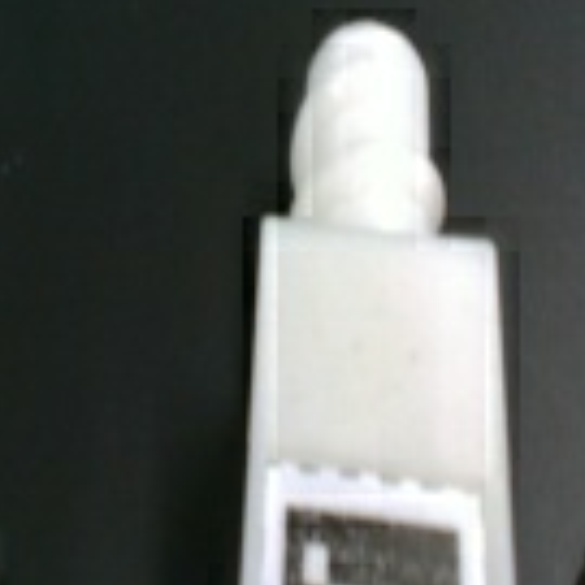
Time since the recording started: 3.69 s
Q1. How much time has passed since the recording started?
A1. 3.69 seconds

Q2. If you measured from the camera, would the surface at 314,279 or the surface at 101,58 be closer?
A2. Of the surface at 314,279 and the surface at 101,58, the camera is closer to the surface at 314,279.

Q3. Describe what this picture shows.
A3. A blurry, pale rectangular object with a rounded white piece sticking out of its top and a black-and-white label near the bottom of the view, against a plain backdrop.

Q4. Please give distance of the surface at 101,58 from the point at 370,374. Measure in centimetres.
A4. The surface at 101,58 and the point at 370,374 sit about 7.8 cm from each other.

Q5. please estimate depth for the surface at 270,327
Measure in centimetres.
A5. The estimated depth of the surface at 270,327 from the camera is 8.6 cm.

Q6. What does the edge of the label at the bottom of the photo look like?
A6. The top edge of the label is jagged, with small uneven notches along it.

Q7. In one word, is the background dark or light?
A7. Dark

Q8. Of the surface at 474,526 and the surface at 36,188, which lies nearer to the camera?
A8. In the comparison between the surface at 474,526 and the surface at 36,188, the closer to the camera is the surface at 474,526.

